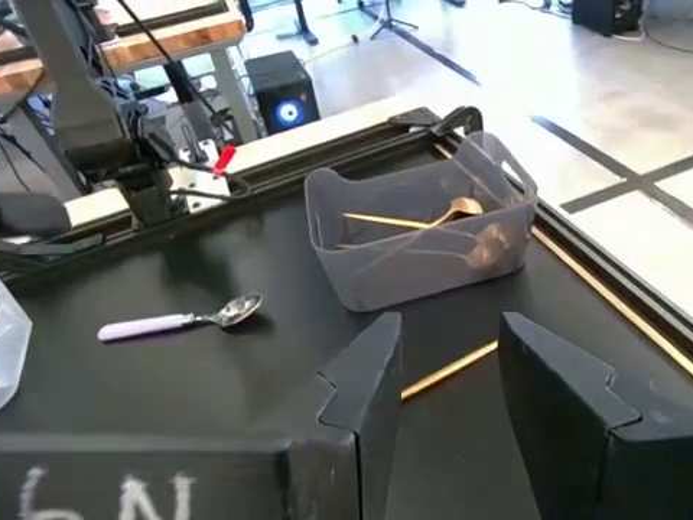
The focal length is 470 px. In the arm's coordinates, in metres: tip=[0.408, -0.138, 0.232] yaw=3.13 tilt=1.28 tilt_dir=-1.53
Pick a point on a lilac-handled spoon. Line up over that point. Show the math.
Lilac-handled spoon: at (181, 321)
Where the gripper would land: below the picture
Error right in the picture ≈ -0.264 m
Error up in the picture ≈ 0.236 m
Picture right, in the arm's axes = (cos(yaw), sin(yaw)) = (cos(3.13), sin(3.13)) = (-1.000, 0.012)
Picture up, in the arm's axes = (-sin(yaw), cos(yaw)) = (-0.012, -1.000)
Move = error right * picture right + error up * picture up = -0.264 * (-1.000, 0.012) + 0.236 * (-0.012, -1.000) = (0.261, -0.239) m
New position = tip + move = (0.408, -0.138) + (0.261, -0.239) = (0.669, -0.377) m
Distance to move = sqrt(0.261^2 + (-0.239)^2) = 0.354 m
Lined up to begin with (within 0.02 m)? 0.354 >= 0.02, so no
